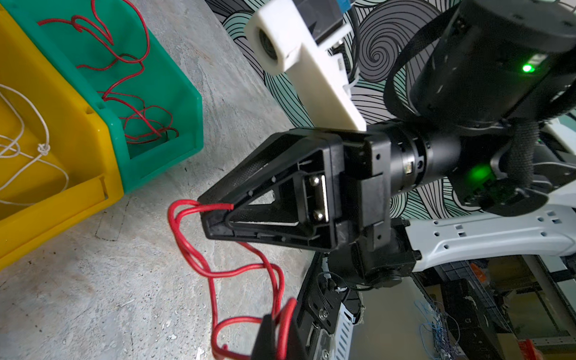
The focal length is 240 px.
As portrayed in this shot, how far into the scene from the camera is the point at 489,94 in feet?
0.454

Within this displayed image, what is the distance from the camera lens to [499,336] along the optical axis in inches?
68.36

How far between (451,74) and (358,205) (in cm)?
9.0

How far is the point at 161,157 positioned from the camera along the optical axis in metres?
0.253

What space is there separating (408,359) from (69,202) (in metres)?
0.646

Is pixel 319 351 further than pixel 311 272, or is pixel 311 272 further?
pixel 311 272

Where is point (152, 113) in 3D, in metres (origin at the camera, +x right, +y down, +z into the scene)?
(-0.177, -0.081, 0.305)

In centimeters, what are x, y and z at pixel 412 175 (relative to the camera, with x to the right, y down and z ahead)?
(8.4, -0.3, 16.7)

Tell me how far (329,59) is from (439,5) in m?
0.515

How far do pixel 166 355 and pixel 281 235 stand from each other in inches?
6.93

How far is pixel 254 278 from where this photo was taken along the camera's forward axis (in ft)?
1.053

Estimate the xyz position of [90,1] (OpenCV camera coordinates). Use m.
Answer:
(-0.203, -0.172, 0.241)

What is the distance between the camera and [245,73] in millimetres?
555

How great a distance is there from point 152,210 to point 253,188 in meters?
0.185

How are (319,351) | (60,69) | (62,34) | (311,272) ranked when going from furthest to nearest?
1. (311,272)
2. (319,351)
3. (62,34)
4. (60,69)

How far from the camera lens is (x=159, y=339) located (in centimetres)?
21.2

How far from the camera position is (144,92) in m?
0.301

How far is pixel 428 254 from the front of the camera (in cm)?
32.9

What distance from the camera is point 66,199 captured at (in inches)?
6.89

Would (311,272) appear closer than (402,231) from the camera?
No

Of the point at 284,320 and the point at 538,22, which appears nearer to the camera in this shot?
the point at 284,320

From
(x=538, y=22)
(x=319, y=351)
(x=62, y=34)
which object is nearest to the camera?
(x=538, y=22)

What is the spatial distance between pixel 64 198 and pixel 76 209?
0.013m
